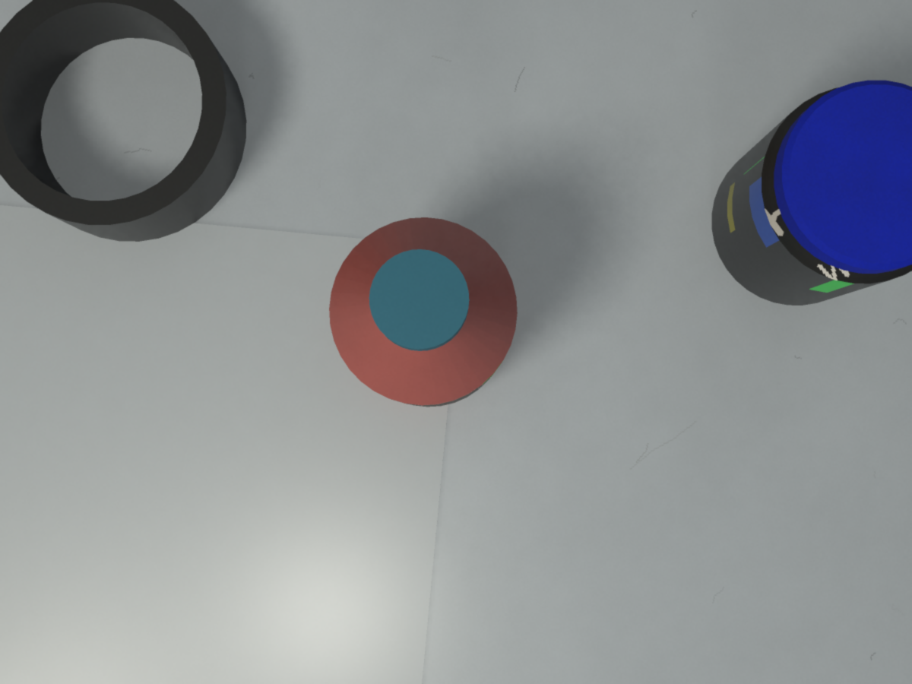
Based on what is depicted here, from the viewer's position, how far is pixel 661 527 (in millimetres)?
547

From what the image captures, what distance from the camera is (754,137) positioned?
556mm

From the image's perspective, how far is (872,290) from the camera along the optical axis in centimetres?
55.2

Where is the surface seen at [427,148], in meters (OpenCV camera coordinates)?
(-0.012, -0.080, 0.556)

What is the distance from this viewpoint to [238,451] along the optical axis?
1.799 feet

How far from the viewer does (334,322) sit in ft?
1.46

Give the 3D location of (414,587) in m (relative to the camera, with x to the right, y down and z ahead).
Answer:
(-0.017, 0.100, 0.545)

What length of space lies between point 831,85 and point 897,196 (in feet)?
0.44

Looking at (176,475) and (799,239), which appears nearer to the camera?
(799,239)

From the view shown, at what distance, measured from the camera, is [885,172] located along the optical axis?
17.22 inches

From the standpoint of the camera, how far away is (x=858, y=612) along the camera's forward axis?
54.5 centimetres

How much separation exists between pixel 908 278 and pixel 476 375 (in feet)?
0.70

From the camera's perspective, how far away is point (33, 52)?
0.52 metres

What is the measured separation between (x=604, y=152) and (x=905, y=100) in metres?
0.14

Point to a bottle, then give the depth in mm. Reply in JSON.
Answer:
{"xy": [423, 311], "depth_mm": 402}

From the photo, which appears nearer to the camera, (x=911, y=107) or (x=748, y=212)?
(x=911, y=107)

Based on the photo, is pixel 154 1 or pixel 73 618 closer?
pixel 154 1

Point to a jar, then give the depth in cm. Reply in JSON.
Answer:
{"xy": [822, 198], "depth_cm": 43.7}

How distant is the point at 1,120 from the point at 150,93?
70mm
